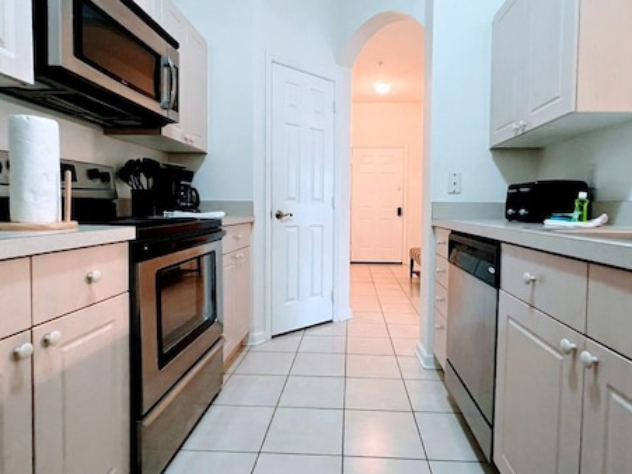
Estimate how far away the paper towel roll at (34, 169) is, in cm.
103.7
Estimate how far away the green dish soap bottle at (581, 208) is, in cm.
170.9
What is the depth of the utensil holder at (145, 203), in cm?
211.7
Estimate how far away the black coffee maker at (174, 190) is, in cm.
231.2
